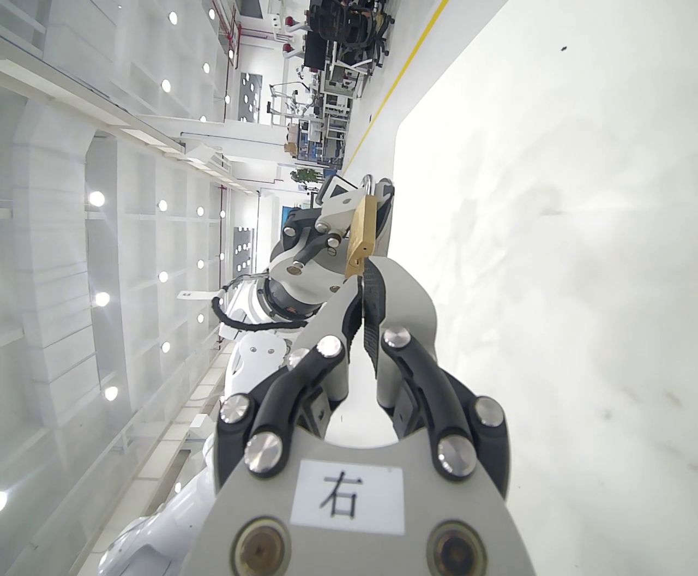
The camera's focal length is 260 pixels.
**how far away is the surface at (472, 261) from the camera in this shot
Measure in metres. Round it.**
0.3

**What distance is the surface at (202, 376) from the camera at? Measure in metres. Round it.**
6.7

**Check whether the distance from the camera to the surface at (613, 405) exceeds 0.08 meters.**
yes

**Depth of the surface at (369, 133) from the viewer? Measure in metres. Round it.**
4.2

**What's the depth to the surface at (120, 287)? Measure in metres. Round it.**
4.4

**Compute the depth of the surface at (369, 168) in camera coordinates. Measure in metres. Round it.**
4.0

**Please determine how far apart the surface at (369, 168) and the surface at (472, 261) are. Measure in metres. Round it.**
4.0

